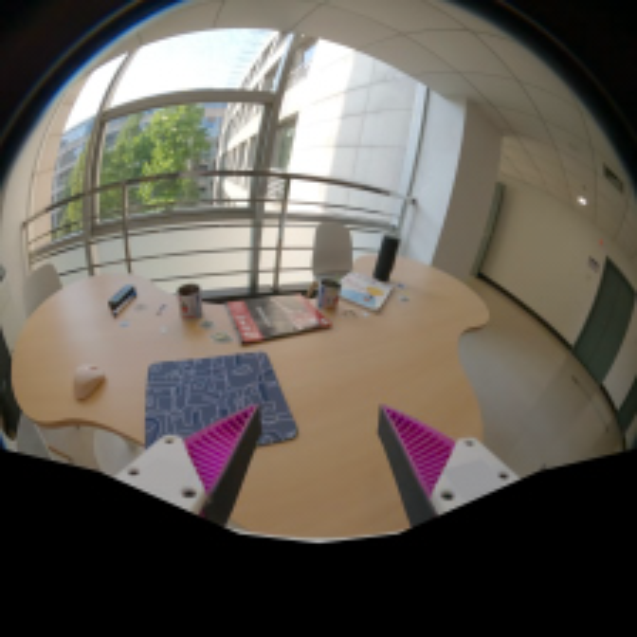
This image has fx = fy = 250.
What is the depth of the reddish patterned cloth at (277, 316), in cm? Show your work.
Physical size ≈ 27.1 cm
Edge pixels: (233, 324), (318, 310)
Size in pixels = √((318 - 233)² + (324 - 310)²) = 86 px
Depth = focal length · physical size / size in pixels = 250 · 27.1 / 86 = 78.8 cm
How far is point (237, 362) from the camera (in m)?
0.557
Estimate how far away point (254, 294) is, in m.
2.178
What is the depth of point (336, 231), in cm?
179.2
